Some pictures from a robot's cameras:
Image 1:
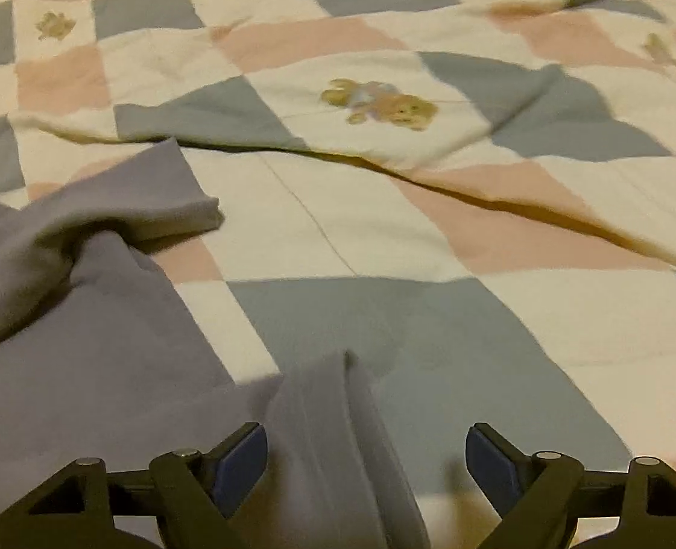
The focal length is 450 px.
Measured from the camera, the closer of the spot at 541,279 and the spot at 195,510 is the spot at 195,510.
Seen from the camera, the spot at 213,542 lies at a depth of 5.9 cm.
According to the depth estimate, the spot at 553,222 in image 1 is 26.5 cm from the camera.
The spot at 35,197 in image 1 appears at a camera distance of 30.7 cm.
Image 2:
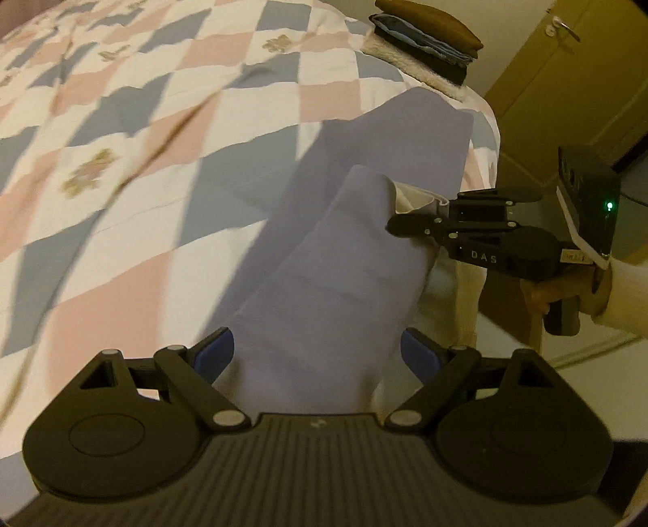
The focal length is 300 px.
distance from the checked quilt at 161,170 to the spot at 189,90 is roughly 17.0 cm
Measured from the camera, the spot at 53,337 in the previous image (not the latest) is 22.4 cm away.
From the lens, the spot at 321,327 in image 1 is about 22.8 cm away.
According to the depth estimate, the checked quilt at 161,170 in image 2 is 32.2 cm from the camera.
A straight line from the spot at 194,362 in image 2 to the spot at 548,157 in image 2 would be 182.7 cm long.
